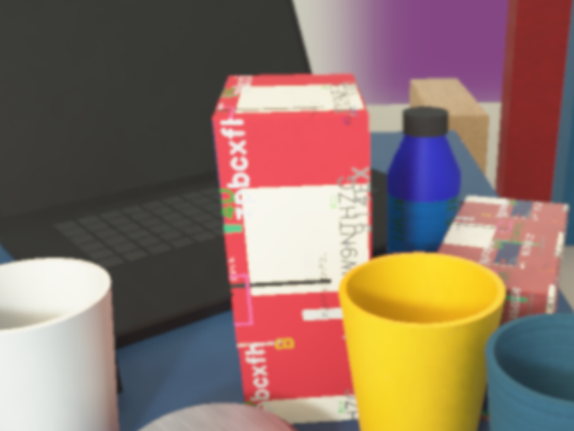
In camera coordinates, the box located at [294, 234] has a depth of 35.0 cm.
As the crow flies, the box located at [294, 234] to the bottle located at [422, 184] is 14.9 cm.
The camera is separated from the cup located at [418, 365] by 28.9 cm.
